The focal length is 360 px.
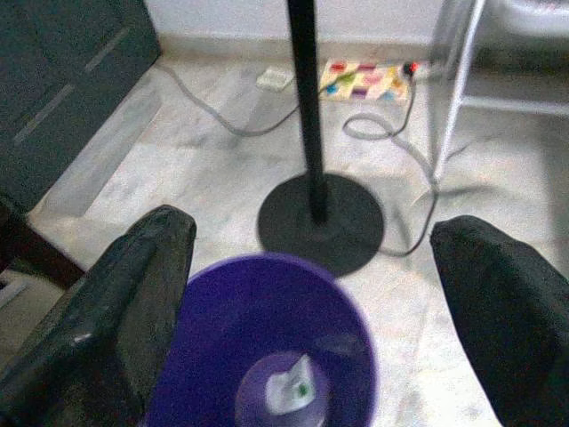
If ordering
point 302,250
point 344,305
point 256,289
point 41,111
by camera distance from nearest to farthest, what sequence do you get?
point 344,305, point 256,289, point 302,250, point 41,111

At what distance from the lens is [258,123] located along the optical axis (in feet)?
3.480

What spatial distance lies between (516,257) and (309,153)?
60.6 cm

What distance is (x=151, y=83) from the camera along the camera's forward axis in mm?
1263

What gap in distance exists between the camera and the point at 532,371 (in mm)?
63

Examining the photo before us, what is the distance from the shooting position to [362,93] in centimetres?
107.8

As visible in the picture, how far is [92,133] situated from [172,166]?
331 millimetres

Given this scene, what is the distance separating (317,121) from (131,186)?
0.607 meters

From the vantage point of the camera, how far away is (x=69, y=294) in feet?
0.204

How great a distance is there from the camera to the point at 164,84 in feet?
4.099

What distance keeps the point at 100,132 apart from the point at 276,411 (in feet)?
3.180

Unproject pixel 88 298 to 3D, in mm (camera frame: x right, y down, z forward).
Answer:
(-33, 15, 60)

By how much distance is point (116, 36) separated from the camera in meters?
1.151

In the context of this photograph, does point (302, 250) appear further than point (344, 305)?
Yes

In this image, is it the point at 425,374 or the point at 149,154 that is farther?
the point at 149,154

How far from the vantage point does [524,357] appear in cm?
6.5

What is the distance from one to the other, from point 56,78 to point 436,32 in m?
1.083

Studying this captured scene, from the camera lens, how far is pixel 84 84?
107.0 centimetres

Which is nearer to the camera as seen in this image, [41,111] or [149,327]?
[149,327]

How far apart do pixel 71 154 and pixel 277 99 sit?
24.96 inches

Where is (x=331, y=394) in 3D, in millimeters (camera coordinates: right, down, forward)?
(80, 310, 611)

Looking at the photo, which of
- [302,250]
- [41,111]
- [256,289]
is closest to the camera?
[256,289]

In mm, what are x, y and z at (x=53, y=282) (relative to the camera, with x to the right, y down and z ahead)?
(-323, 100, 508)
